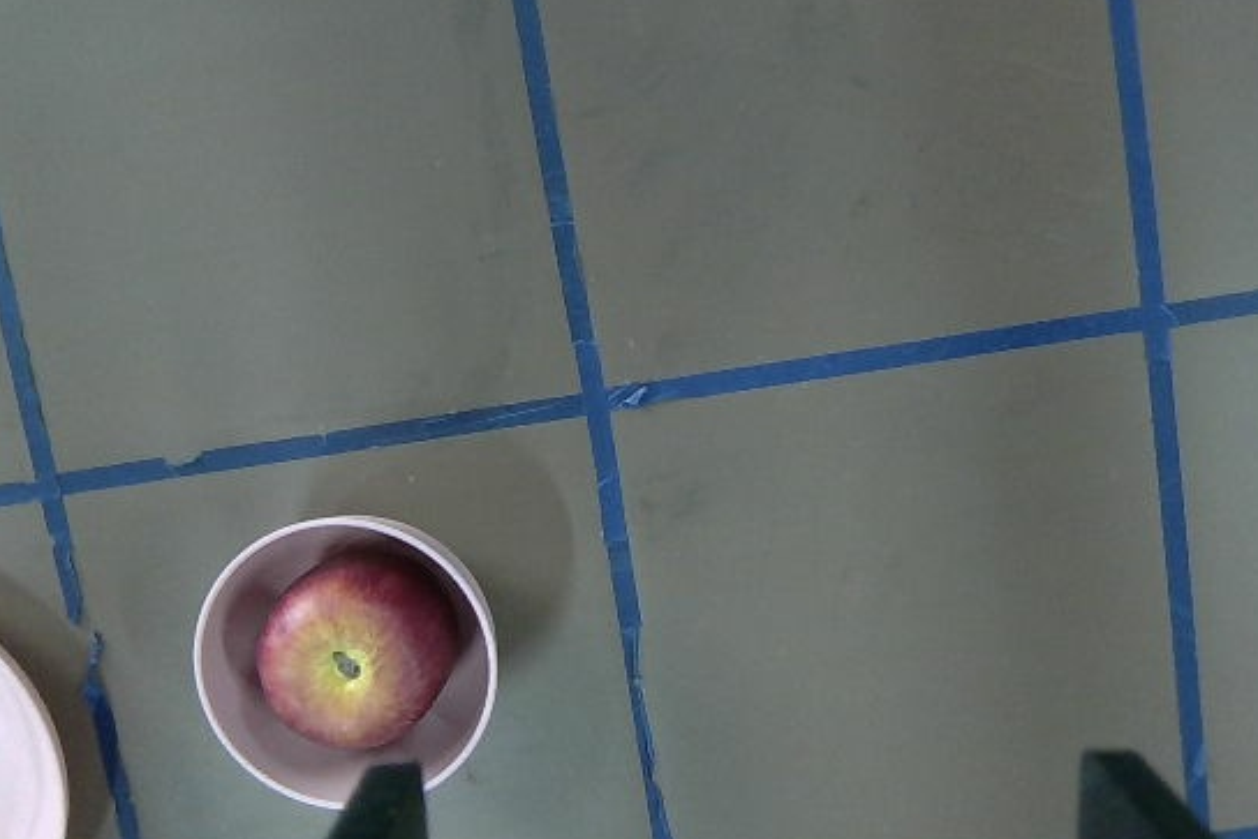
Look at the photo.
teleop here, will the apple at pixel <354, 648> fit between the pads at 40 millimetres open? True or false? false
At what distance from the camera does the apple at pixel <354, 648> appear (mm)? around 405 millimetres
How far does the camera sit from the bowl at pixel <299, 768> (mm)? around 434 millimetres
